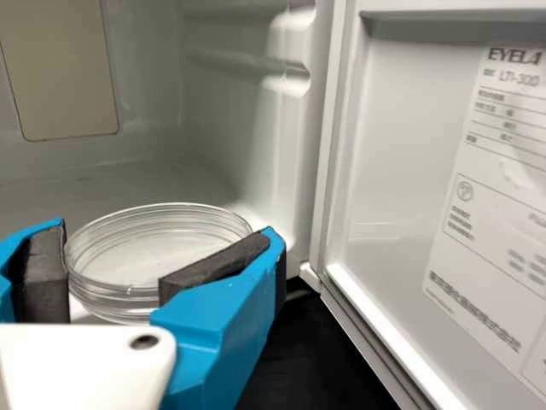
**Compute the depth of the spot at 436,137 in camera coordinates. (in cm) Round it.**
18cm

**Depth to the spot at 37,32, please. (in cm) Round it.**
42cm

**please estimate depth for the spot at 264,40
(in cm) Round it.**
32cm

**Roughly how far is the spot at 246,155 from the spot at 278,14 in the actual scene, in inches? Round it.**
6in

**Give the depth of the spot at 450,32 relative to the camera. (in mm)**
166mm

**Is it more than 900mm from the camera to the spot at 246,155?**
no

